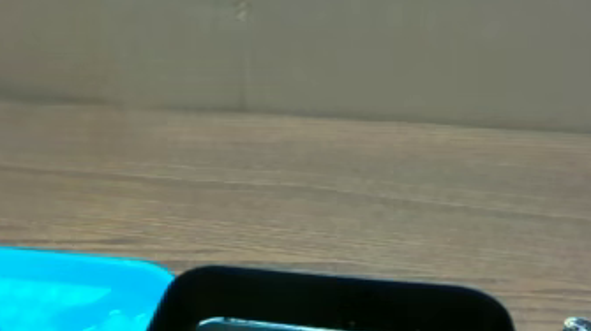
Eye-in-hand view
Would you say the point at (286, 187) lies more than 40 cm from where the camera is?
A: No
B: Yes
Answer:
B
I'd like to know which is nearer the camera: the point at (270, 16) or the point at (265, 310).
A: the point at (265, 310)
B: the point at (270, 16)
Answer:
A
Need depth of the point at (156, 185) from the camera.
A: 112 cm
B: 51 cm
Answer:
B
In this picture, how far from the camera is the point at (138, 328)?
A: 35 cm
B: 82 cm
C: 53 cm
D: 124 cm
Answer:
A
Give me the range from the camera to the point at (34, 287).
A: 38 cm
B: 85 cm
C: 57 cm
Answer:
A
